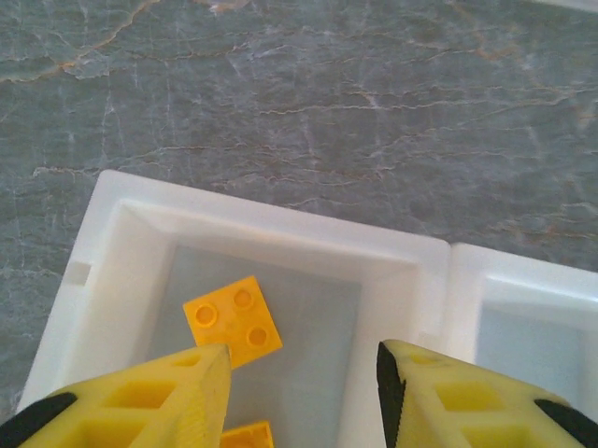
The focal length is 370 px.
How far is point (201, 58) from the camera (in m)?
0.223
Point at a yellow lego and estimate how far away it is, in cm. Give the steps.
Pixel: (231, 316)
Opposite edges: (195, 341), (268, 311)
Apparent span = √((268 − 195)² + (341 − 311)²) = 79 px
Actual span ≈ 3.2 cm
Distance = focal length × actual span / apparent span = 370 × 3.2 / 79 = 15.0 cm
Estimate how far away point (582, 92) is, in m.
0.236
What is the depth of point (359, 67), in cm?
22.9
